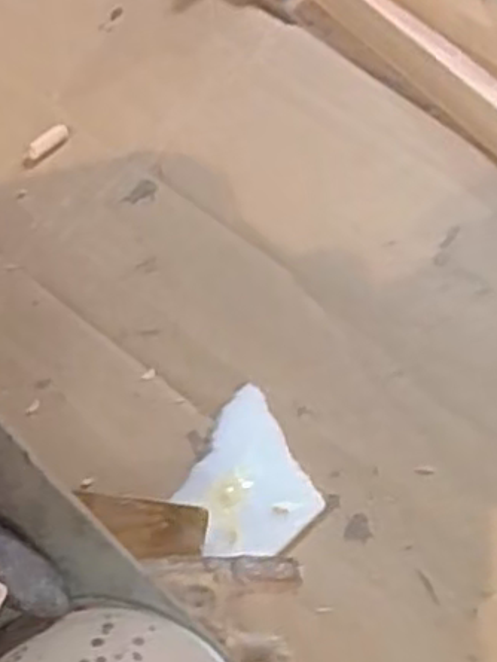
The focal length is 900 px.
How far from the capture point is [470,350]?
529mm

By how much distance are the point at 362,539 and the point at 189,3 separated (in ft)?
1.387

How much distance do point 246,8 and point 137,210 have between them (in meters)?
0.193

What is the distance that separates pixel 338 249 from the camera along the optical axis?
56.7cm

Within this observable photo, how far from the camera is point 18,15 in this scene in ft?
2.243

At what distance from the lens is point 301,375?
1.697 ft

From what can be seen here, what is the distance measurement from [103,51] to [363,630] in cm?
44.3

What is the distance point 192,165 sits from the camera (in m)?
0.602

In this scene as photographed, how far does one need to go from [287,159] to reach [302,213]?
44 mm

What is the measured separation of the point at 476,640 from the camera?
436 mm

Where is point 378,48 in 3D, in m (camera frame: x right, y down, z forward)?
(0.091, -0.196, 0.658)

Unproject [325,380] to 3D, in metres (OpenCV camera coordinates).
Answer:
(0.044, 0.029, 0.515)

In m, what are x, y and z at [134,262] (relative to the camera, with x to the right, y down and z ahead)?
(-0.070, -0.041, 0.560)

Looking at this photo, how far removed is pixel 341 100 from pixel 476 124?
0.301 feet

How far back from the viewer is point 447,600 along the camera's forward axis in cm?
44.7

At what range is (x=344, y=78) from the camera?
0.643m

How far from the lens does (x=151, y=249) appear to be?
566 mm

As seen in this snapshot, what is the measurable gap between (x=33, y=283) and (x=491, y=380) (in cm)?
27.7
